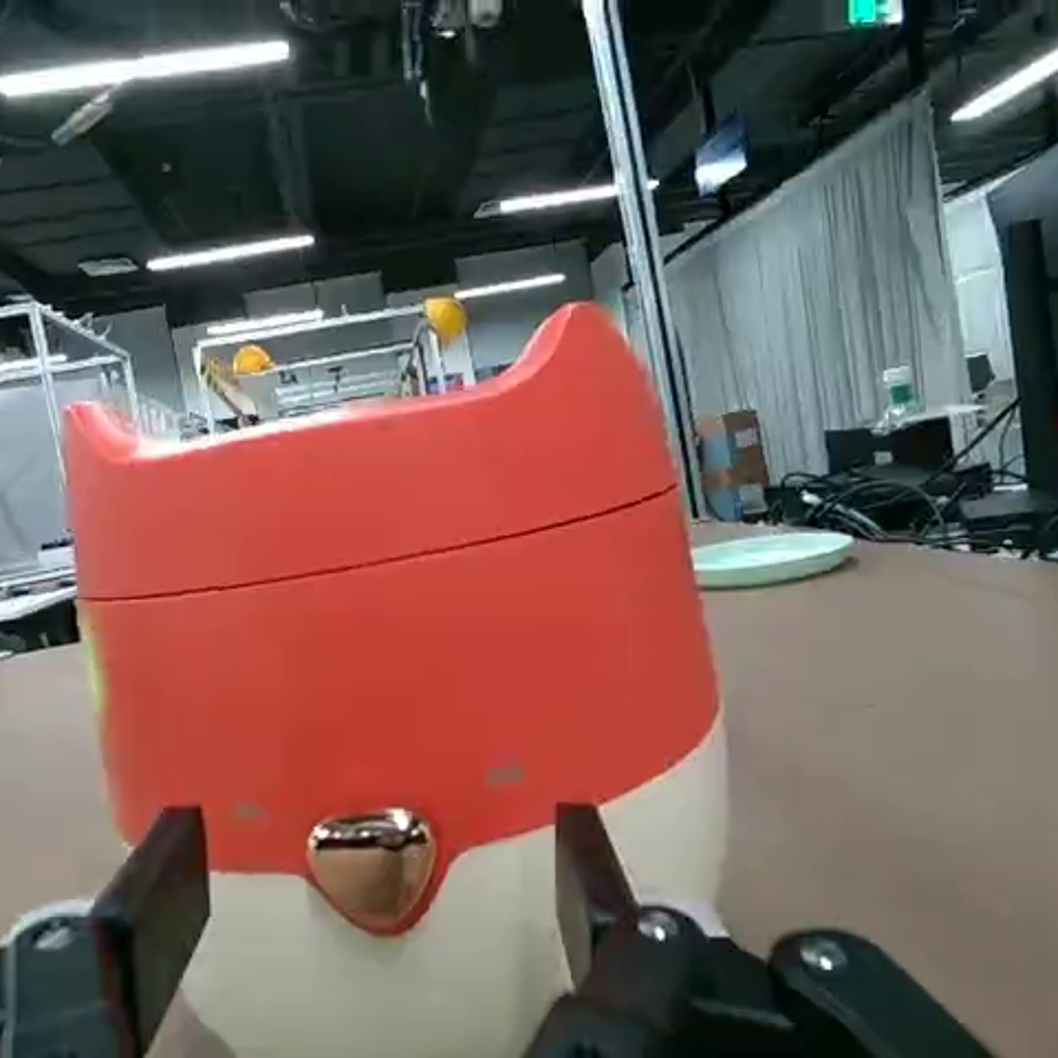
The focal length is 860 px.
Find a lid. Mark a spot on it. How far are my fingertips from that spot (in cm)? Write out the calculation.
Where the fingertips would meet: pixel (385, 831), depth ≈ 15.6 cm
Lid: pixel (384, 499), depth ≈ 17.0 cm
Ahead = object depth - fingertip depth = 17.0 - 15.6 = 1.4 cm
Right of the fingertips ≈ -0.1 cm
Down from the fingertips ≈ -6.1 cm
Total distance = sqrt(ahead^2 + right^2 + down^2) = sqrt(1.4^2 + (-0.1)^2 + (-6.1)^2) = 6.3 cm
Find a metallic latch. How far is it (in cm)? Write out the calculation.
Position in the image: (373, 865)
Edges: (309, 870), (435, 870)
Apparent span = 435 - 309 = 126 px
Actual span ≈ 2.5 cm
Depth = focal length * actual span / apparent span = 860 * 2.5 / 126 = 17.1 cm
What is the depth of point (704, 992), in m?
0.093
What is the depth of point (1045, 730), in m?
0.377
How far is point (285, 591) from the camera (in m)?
0.173
